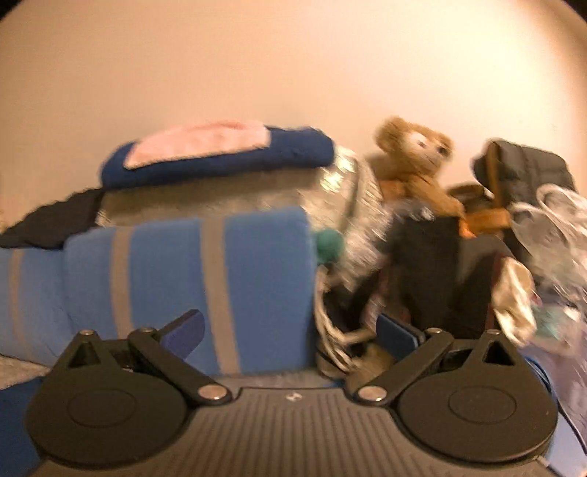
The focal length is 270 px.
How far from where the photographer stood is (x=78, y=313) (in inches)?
17.82

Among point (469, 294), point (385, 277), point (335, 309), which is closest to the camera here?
point (469, 294)

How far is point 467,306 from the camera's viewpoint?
1.160ft

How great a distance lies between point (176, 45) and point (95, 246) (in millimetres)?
638

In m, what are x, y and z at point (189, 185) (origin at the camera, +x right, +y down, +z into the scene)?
(-0.225, -0.139, 0.558)

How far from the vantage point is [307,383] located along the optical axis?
1.612 ft

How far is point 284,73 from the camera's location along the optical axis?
694mm

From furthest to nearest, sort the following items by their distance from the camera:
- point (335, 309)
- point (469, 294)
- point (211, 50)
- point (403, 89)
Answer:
point (403, 89) → point (211, 50) → point (335, 309) → point (469, 294)

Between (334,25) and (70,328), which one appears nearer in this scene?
(70,328)

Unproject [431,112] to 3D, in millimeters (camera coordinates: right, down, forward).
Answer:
(495, -481, 789)

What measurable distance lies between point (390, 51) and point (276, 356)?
96.8 centimetres

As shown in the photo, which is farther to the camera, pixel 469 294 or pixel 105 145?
pixel 105 145

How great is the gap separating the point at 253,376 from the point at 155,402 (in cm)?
52.1

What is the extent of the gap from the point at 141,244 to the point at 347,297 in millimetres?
412

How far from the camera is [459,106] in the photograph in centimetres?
79.0

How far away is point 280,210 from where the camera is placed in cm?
53.7

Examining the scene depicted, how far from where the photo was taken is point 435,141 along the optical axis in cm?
62.3

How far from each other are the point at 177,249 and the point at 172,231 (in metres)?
0.040

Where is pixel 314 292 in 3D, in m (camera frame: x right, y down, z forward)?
(0.043, 0.084, 0.519)

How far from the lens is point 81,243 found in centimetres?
47.1

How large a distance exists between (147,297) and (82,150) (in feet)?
2.013

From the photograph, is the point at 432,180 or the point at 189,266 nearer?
the point at 189,266

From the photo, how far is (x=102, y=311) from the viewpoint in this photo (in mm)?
457
